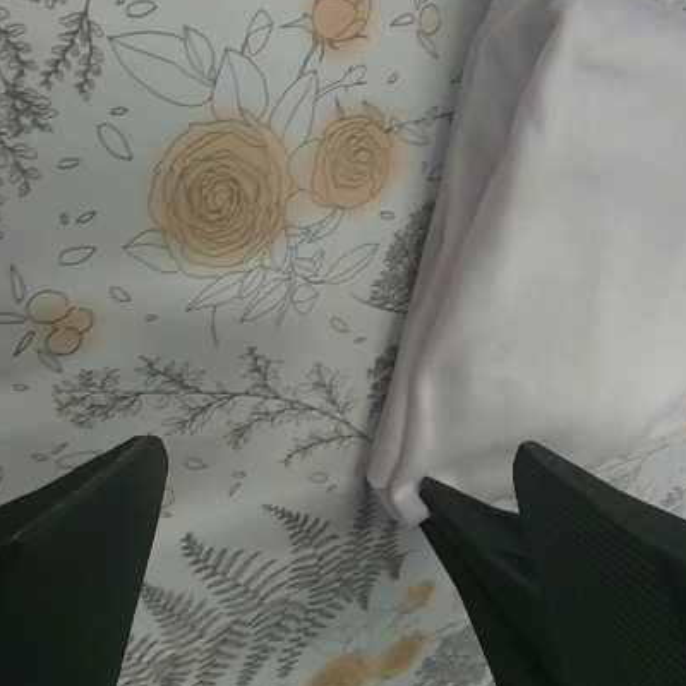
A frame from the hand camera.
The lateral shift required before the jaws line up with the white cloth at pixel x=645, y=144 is 10.2cm to the right.
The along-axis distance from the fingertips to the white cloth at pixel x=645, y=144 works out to 11.9cm.
